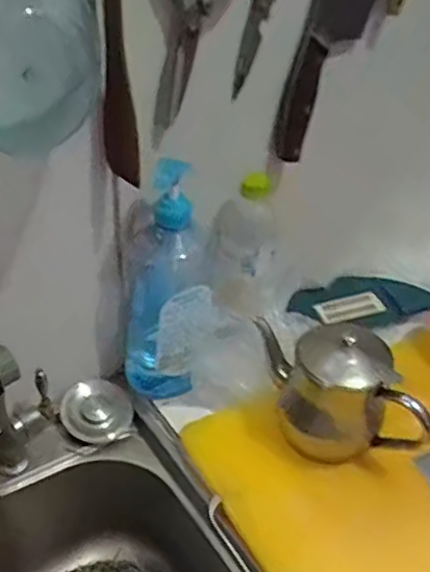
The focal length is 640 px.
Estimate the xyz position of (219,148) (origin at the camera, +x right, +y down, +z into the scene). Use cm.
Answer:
(0.2, -13.9, 68.4)

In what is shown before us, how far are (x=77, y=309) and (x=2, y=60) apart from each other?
0.947 ft

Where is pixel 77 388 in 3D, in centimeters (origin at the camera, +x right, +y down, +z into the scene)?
(-15.5, 11.6, 70.3)

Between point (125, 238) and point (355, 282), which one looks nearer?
point (125, 238)

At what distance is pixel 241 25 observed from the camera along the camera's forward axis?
62.6 cm

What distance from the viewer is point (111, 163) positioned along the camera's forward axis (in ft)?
2.03

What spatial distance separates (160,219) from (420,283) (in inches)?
16.67

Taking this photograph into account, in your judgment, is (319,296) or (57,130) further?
(319,296)

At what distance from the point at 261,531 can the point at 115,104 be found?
425 millimetres

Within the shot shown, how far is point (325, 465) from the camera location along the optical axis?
649 millimetres

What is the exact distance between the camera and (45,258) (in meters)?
0.69

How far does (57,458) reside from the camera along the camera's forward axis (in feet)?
2.32

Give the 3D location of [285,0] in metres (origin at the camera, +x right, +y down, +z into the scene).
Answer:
(0.063, -0.263, 0.647)

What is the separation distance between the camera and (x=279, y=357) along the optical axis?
2.261 ft

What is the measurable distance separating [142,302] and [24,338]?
0.508 feet

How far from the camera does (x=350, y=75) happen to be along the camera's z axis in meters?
0.82

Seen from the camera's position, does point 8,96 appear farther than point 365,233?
No

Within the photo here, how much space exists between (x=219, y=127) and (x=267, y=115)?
2.23 inches

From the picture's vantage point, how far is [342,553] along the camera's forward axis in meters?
0.61

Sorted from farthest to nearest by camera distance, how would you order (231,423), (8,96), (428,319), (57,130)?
1. (428,319)
2. (231,423)
3. (57,130)
4. (8,96)

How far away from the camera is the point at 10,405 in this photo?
73.2 centimetres

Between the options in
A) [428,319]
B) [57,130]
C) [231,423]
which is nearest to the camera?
[57,130]

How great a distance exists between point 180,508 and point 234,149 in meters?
0.39
